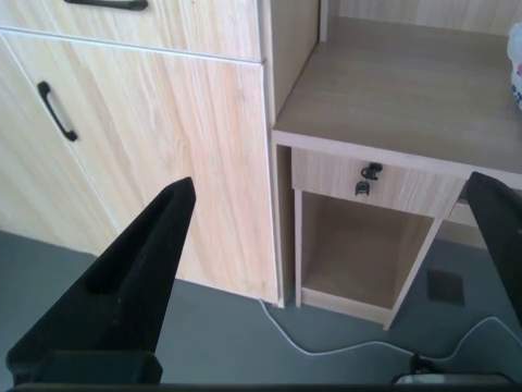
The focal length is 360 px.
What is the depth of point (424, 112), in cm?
58.5
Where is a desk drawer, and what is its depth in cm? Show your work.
Location: (410, 191)
Opposite edges: (293, 168), (456, 199)
Span in the image = √((456 - 293)² + (199 - 168)²) = 166 px
Actual span ≈ 27.5 cm
Distance = focal length · actual span / span in the image = 360 · 27.5 / 166 = 59.6 cm
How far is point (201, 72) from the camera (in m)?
0.502
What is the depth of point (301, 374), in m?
0.938
